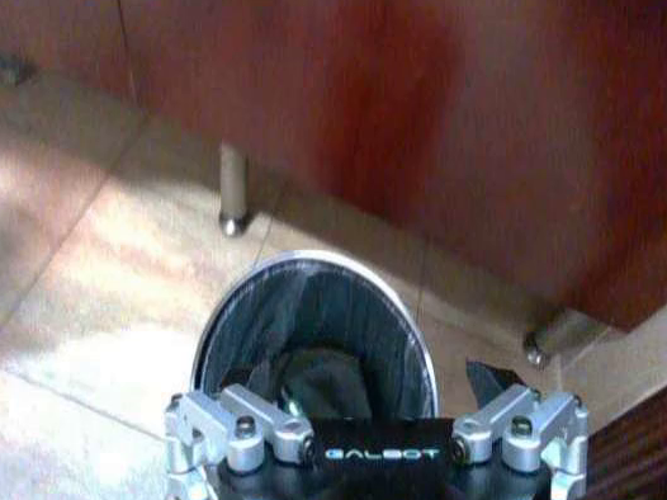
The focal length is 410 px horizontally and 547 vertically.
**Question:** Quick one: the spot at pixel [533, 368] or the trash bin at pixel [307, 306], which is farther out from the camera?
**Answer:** I'd go with the spot at pixel [533, 368].

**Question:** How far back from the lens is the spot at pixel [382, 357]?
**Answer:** I'd estimate 47.0 cm.

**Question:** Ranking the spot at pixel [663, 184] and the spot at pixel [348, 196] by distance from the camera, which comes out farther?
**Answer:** the spot at pixel [348, 196]

